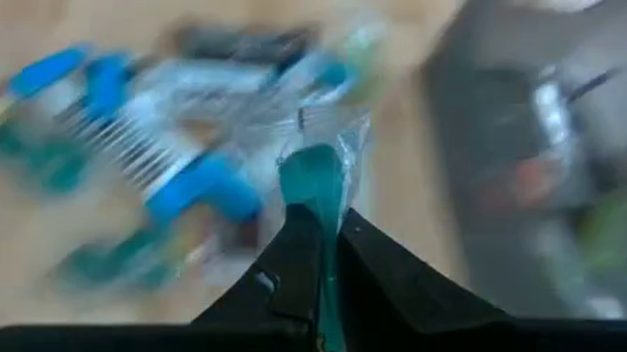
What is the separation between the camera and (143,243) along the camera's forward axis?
7.21 inches

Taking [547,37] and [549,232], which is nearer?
[549,232]

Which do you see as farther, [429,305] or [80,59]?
[80,59]

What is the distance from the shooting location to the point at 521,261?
0.24 metres

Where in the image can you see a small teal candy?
(313, 180)

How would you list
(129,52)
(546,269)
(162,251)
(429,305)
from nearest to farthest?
(429,305) < (162,251) < (129,52) < (546,269)

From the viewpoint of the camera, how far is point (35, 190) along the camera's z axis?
0.597 ft

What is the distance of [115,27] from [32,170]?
0.275ft

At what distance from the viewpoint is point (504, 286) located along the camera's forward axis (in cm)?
22.7

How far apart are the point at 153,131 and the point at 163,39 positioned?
2.30 inches

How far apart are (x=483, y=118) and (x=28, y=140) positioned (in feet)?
0.77

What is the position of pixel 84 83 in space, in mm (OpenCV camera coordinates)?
(-101, -41, 194)

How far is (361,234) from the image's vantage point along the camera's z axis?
0.09m

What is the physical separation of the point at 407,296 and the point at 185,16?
0.21 metres

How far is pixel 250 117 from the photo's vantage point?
0.21 m

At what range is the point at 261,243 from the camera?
0.20m

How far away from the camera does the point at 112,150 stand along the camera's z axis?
189 millimetres

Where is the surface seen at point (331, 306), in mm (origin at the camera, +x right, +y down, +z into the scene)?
(4, 27, 98)
